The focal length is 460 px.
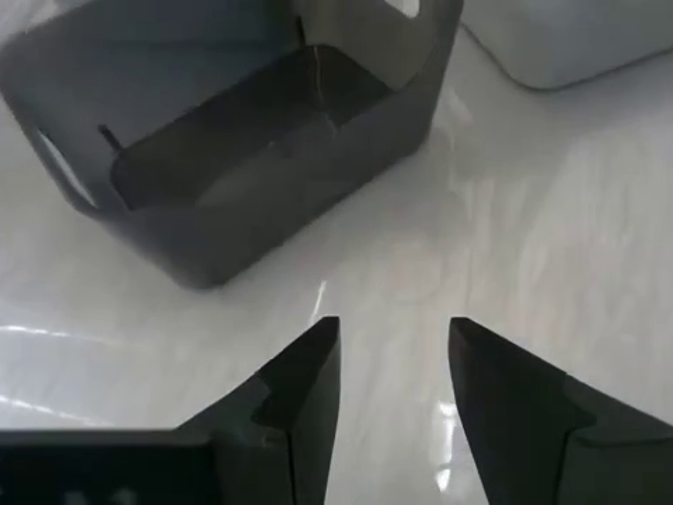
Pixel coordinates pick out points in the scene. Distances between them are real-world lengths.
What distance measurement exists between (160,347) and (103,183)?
4.72 inches

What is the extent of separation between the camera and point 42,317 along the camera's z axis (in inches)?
9.73

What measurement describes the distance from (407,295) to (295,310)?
0.058 m

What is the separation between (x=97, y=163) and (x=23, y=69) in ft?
0.215

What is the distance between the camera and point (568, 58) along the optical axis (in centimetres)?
25.7

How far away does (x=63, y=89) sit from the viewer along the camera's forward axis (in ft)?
0.846

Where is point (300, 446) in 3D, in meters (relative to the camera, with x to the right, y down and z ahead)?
(-0.005, 0.026, 0.061)

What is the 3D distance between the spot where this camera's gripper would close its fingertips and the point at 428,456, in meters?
0.112

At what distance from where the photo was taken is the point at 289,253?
0.250 metres

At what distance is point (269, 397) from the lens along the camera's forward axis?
0.216 feet

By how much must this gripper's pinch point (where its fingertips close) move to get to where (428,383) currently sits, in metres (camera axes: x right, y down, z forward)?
(0.028, 0.041, 0.099)

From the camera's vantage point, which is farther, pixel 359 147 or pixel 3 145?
pixel 3 145

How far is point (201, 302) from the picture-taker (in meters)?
0.241

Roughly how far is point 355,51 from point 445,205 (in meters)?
0.134

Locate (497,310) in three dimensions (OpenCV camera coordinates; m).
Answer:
(0.080, 0.029, 0.222)

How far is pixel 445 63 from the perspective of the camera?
0.225m

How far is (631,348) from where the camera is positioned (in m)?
0.206

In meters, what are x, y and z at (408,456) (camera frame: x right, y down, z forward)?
(0.031, 0.089, 0.194)

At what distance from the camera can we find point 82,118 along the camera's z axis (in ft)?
0.901

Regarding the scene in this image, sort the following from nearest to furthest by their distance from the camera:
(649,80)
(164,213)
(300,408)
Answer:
1. (300,408)
2. (164,213)
3. (649,80)

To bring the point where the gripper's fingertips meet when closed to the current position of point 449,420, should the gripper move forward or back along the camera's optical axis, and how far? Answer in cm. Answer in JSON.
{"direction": "forward", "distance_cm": 9.1}

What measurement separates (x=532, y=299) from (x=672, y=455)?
193mm

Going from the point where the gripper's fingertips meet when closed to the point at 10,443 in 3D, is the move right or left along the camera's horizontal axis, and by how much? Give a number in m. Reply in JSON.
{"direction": "left", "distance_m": 0.039}

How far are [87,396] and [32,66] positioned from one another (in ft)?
0.566

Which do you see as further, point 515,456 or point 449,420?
point 449,420

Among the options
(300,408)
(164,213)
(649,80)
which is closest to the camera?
(300,408)
